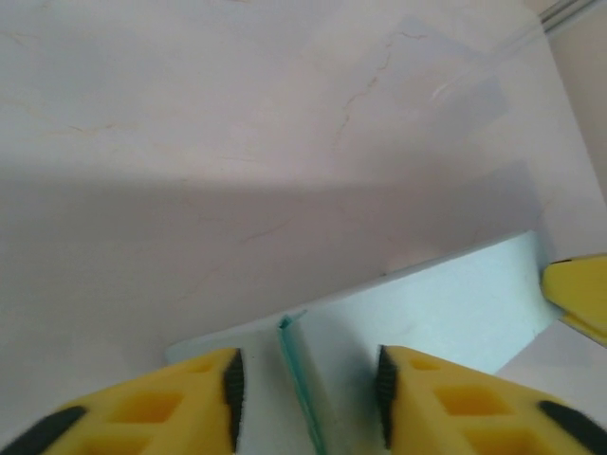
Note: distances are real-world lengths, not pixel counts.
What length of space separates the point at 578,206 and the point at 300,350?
576 mm

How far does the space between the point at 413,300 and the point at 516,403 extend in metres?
0.050

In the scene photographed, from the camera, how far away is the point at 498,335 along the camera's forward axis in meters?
0.133

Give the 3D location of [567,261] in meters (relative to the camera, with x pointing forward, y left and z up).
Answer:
(0.160, -0.114, -0.015)

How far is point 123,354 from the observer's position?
154 mm

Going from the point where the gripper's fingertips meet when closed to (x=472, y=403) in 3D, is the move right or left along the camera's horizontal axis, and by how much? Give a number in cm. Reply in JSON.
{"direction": "right", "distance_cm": 3.1}

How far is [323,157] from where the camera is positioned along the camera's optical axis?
10.05 inches

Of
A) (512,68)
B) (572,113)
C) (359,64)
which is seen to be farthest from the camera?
(572,113)

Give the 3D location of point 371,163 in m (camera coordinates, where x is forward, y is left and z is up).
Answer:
(0.283, -0.051, 0.048)

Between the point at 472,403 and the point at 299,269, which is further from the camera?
the point at 299,269

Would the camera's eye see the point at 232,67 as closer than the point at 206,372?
No

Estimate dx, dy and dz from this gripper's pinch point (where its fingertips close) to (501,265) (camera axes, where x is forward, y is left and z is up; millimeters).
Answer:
(58, -79, 19)

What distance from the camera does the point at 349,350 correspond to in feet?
0.303

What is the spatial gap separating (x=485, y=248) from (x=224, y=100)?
0.537 feet

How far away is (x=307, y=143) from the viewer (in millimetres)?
250

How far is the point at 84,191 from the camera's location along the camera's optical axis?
0.164m

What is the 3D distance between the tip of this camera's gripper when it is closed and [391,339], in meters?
0.024

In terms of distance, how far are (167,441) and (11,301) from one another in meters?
0.123

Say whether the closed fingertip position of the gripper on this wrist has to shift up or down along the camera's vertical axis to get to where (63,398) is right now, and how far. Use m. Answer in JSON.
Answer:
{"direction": "down", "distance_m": 0.030}

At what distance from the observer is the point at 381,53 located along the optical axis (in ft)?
1.107

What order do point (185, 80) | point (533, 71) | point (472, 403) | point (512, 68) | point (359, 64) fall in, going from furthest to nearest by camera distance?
point (533, 71), point (512, 68), point (359, 64), point (185, 80), point (472, 403)

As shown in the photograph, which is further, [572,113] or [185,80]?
[572,113]

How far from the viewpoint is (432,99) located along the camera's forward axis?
14.40 inches

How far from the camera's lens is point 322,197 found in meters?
0.244

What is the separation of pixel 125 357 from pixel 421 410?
13.4 centimetres

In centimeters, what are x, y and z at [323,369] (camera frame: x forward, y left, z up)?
(8.6, -0.5, -3.3)

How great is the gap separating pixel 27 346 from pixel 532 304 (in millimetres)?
201
